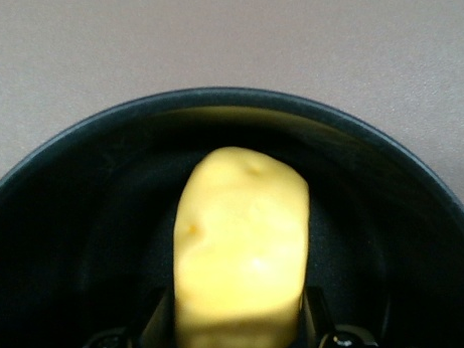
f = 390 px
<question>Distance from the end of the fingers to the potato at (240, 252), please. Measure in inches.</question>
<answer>1.6 inches.</answer>
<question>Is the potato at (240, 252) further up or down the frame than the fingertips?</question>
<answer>Up.</answer>
